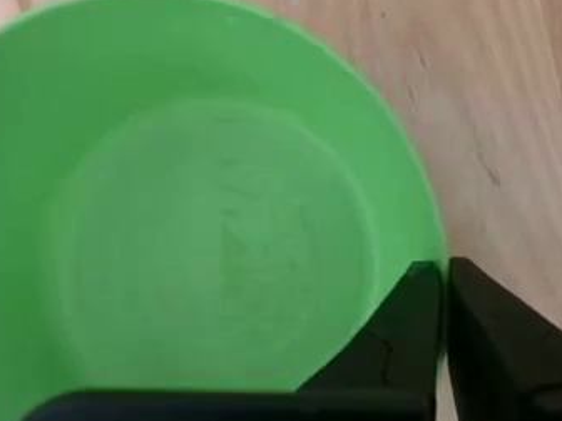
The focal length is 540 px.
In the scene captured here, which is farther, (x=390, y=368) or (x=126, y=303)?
(x=126, y=303)

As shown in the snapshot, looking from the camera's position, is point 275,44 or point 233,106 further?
point 233,106

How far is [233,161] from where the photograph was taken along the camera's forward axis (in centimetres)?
14.1

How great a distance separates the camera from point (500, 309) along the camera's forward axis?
0.076 metres

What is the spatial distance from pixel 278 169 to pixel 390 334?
7.5 centimetres

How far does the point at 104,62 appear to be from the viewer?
0.127m

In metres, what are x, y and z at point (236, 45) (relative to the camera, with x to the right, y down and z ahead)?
(-0.009, -0.036, 0.120)

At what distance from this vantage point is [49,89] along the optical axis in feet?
0.420

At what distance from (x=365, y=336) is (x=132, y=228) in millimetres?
92

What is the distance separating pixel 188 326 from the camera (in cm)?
14.6

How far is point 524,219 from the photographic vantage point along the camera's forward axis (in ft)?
0.436

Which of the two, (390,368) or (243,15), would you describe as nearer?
(390,368)

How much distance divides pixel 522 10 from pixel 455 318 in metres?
0.092

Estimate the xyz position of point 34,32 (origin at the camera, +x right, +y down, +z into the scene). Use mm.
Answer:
(-48, -36, 116)

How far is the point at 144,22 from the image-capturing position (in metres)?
0.117

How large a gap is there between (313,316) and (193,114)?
6.0 centimetres

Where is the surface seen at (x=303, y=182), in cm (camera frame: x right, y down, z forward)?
(0.6, -0.7, 13.8)

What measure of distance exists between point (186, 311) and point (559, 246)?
0.324 ft

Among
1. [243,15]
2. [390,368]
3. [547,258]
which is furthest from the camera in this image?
[547,258]

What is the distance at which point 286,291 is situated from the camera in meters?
0.141

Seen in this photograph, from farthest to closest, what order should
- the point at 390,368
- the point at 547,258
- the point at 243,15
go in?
the point at 547,258
the point at 243,15
the point at 390,368

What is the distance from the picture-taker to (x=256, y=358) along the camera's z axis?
143 millimetres

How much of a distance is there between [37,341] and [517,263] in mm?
122
